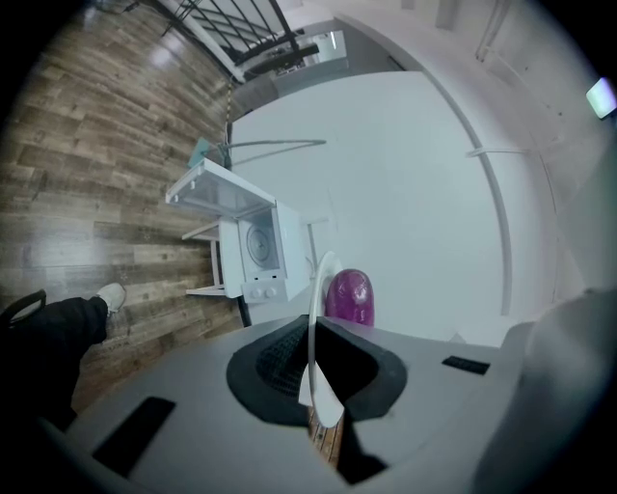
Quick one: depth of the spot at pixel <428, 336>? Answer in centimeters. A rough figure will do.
It's roughly 71cm from the lens.
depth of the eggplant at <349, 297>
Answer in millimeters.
Its depth is about 121mm.
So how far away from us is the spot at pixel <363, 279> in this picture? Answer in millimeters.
Maybe 128mm.
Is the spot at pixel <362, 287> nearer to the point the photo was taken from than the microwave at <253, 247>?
Yes.
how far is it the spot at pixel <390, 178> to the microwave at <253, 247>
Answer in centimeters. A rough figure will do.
Roughly 91cm.
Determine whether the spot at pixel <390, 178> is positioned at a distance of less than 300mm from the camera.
No.
